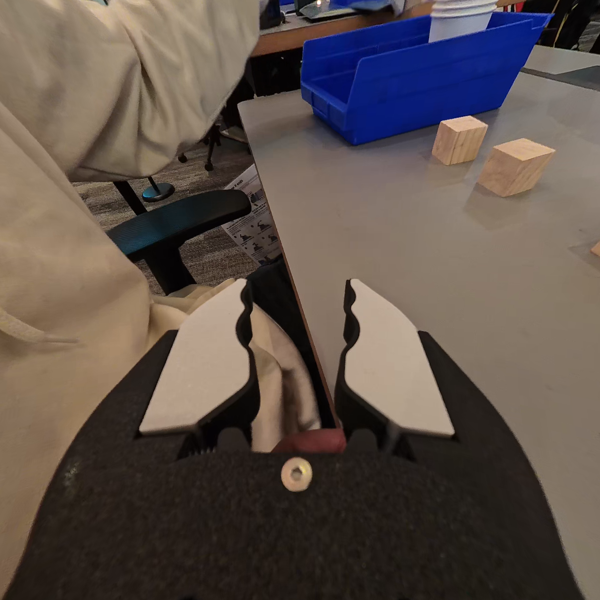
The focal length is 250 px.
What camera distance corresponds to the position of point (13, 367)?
0.473 feet

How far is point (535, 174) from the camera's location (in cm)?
26.1

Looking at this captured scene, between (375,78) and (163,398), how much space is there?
423 millimetres

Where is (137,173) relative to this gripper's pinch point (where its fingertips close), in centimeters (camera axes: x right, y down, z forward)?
(-22.3, -16.4, 20.4)

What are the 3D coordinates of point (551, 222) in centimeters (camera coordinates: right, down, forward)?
(24.2, -7.5, 24.2)

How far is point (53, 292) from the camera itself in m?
0.176

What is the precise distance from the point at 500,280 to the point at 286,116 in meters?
0.509

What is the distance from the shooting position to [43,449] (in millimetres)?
141

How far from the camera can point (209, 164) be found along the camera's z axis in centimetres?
206.9

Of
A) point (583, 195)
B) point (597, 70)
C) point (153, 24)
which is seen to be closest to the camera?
point (583, 195)

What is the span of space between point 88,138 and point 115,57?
0.087m

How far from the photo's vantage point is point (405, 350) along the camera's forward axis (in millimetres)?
83

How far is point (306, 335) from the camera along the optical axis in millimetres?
330

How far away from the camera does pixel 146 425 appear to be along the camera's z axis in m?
0.061

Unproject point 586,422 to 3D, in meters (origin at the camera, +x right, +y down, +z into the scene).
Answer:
(0.160, 0.069, 0.141)

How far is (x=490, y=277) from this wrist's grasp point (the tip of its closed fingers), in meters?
0.173

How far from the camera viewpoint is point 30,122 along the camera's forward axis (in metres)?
0.225

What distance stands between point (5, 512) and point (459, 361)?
0.860 feet

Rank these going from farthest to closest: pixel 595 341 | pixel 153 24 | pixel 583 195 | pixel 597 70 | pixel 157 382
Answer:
pixel 597 70, pixel 153 24, pixel 583 195, pixel 595 341, pixel 157 382

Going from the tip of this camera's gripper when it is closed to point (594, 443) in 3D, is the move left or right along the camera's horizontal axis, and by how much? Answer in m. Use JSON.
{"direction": "right", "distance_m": 0.159}

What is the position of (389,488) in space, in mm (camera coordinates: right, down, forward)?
(17, 35, 47)

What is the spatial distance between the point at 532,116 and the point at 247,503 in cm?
59.4

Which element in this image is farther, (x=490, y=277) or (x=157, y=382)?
(x=490, y=277)

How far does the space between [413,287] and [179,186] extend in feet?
7.398

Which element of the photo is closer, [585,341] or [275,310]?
[585,341]

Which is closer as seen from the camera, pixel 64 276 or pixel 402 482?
pixel 402 482

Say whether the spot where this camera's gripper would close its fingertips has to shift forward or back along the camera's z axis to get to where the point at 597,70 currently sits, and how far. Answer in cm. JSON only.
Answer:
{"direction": "forward", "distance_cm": 33.1}
